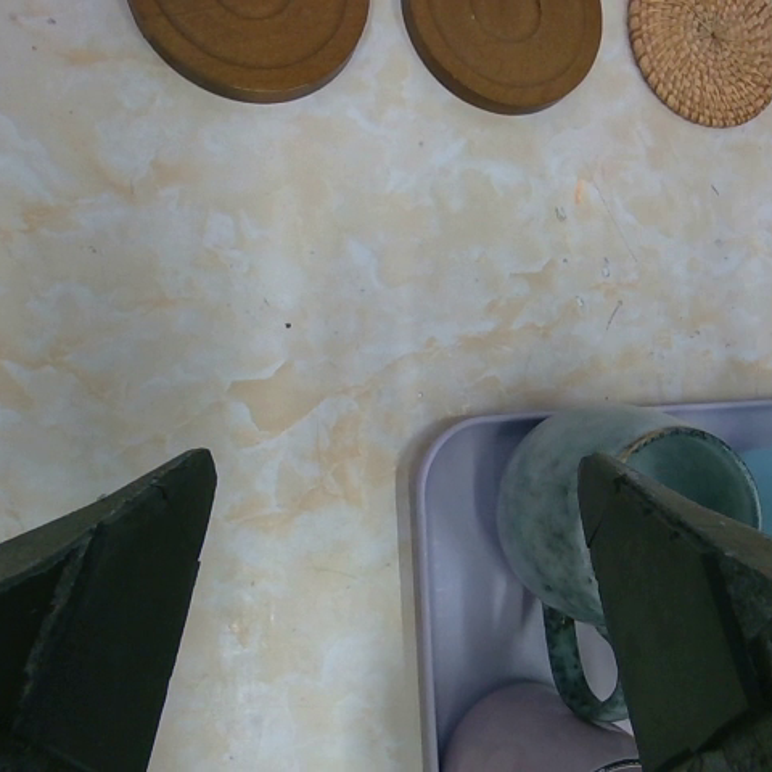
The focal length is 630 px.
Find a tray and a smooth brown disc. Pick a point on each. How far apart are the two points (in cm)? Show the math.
Tray: at (478, 620), depth ~ 30.4 cm
Smooth brown disc: at (246, 49), depth ~ 27.8 cm
Gap in the image plane ~ 28.4 cm
Depth gap = 30.4 - 27.8 = 2.6 cm
Straight-line distance = sqrt(gap in the image plane**2 + depth gap**2) = sqrt(28.4**2 + 2.6**2) = 28.5 cm
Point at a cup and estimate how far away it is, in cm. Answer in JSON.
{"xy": [682, 457], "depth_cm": 26.3}
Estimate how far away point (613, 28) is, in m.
0.35
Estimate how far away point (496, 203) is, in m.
0.32
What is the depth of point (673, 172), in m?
0.35
